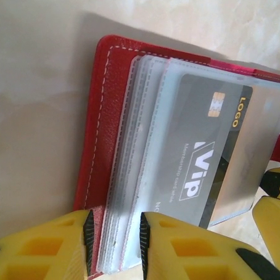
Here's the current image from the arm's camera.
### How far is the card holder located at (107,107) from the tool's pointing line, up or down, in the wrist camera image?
Go 4.4 centimeters up.

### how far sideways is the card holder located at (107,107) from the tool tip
0.4 centimeters to the left, approximately.

